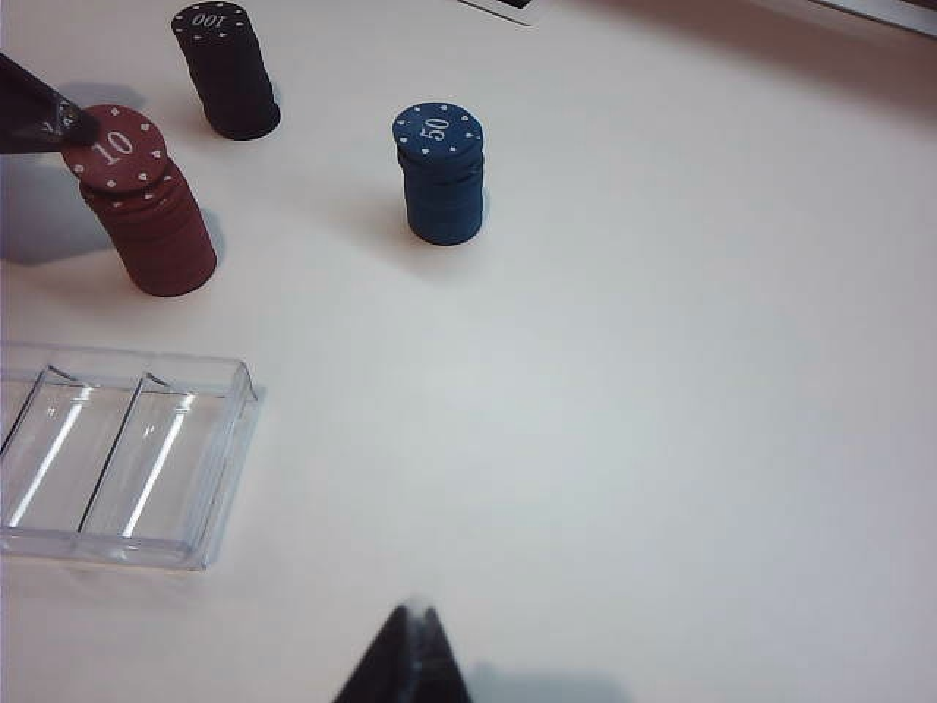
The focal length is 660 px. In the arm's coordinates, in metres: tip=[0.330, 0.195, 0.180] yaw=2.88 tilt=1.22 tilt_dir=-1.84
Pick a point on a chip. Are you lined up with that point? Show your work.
Chip: pixel (116, 142)
Where the gripper would land if lowered straight down: below the image
Offset right in the image ≈ -0.143 m
Offset up in the image ≈ 0.204 m
Image right, in the arm's axes = (cos(yaw), sin(yaw)) = (cos(2.88), sin(2.88)) = (-0.966, 0.259)
Image up, in the arm's axes = (-sin(yaw), cos(yaw)) = (-0.259, -0.966)
Move = offset right × image right + offset up × image up = -0.143 × (-0.966, 0.259) + 0.204 × (-0.259, -0.966) = (0.085, -0.234) m
Goal = tip + move = (0.330, 0.195) + (0.085, -0.234) = (0.415, -0.039) m
Distance to move = √(0.085² + (-0.234)²) = 0.249 m
Lined up (within 0.02 m)? 0.249 ≥ 0.02, so no
